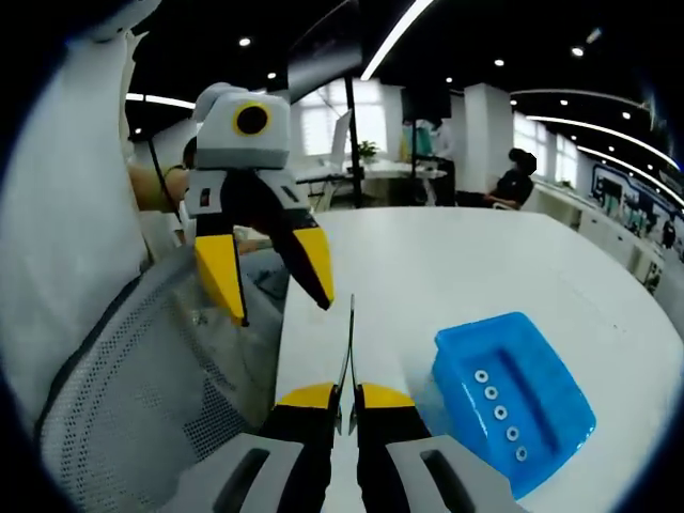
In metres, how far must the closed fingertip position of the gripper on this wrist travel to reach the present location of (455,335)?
0.119

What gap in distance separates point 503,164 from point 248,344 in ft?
13.132

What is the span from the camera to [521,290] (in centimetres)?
30.8

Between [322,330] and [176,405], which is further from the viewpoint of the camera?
[322,330]

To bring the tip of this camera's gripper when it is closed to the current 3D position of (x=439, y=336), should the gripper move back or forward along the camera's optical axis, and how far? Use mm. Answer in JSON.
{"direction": "forward", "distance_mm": 60}

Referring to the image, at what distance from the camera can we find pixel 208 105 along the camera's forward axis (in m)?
0.115

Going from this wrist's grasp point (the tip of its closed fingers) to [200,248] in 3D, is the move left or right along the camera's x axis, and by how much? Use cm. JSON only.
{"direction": "left", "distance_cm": 7.5}

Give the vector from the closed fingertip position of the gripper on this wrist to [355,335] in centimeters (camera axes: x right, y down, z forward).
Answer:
(0.8, 1.1, 13.8)

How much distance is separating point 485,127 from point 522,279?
3.525 m

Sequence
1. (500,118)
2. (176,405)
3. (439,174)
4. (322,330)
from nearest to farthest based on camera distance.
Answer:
(176,405), (322,330), (439,174), (500,118)

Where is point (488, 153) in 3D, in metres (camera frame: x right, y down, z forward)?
(2.186, -1.838, 2.556)

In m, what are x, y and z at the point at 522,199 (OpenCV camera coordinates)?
(1.521, -0.644, 1.421)

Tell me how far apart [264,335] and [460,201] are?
7.110 ft

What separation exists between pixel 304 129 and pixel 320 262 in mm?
4100

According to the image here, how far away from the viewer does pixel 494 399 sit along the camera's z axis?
0.533 ft

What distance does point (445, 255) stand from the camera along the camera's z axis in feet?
1.385

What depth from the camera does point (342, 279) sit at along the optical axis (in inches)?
14.45

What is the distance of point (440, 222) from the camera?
23.40 inches

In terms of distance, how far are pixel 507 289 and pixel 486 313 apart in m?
0.092

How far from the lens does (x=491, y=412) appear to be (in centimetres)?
15.2

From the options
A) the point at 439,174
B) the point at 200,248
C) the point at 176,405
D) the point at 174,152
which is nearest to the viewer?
the point at 200,248

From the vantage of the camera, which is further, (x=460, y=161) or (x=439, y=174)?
(x=460, y=161)

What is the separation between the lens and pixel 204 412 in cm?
16.7

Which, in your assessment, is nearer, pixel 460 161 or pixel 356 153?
pixel 356 153

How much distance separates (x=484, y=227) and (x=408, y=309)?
463mm

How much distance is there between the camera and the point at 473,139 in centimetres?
274.5

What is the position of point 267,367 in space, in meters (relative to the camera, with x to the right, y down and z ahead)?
(-0.092, 0.111, 0.242)
